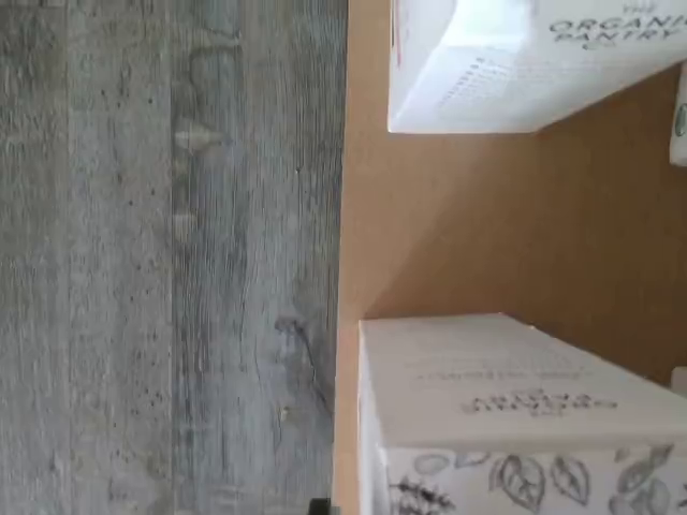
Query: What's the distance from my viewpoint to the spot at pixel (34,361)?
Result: around 35.8 cm
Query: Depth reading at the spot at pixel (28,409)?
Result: around 36.0 cm
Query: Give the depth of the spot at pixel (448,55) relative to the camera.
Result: around 15.7 cm
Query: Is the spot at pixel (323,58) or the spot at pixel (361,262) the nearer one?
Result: the spot at pixel (361,262)
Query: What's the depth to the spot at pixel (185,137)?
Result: around 35.5 cm
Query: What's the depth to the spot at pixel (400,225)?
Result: around 29.2 cm
